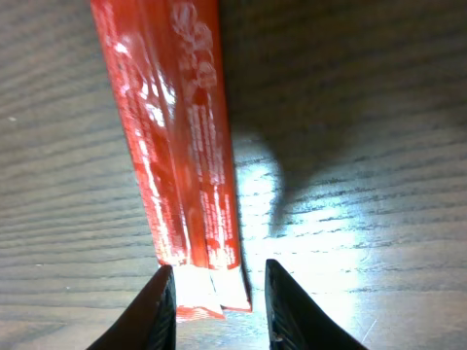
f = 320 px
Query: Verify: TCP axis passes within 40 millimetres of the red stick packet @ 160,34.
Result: no
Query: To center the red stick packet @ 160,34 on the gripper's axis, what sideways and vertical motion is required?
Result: left 12 millimetres, then up 70 millimetres
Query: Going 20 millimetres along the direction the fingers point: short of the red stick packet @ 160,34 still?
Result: no
